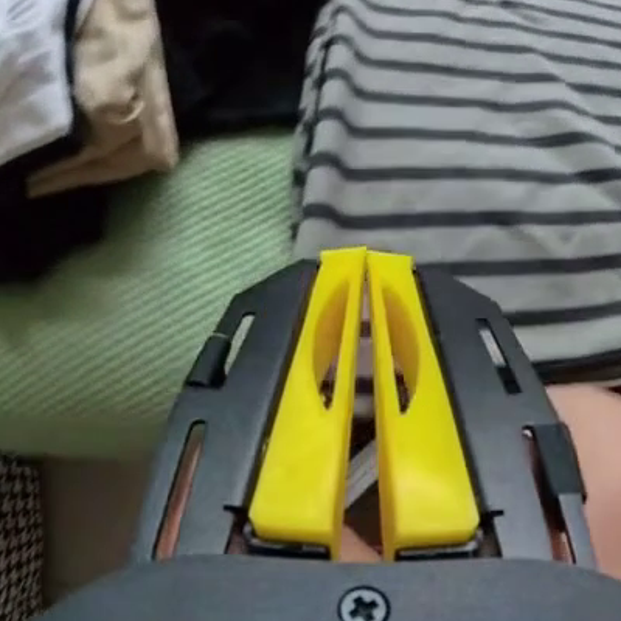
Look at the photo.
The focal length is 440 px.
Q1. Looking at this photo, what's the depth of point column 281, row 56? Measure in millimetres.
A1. 303

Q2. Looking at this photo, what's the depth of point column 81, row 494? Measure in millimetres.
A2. 674

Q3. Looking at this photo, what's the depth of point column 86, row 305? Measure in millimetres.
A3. 278

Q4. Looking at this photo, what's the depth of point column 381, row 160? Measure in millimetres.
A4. 298

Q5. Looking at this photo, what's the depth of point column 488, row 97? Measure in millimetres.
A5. 318

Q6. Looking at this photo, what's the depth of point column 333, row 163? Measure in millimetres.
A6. 274

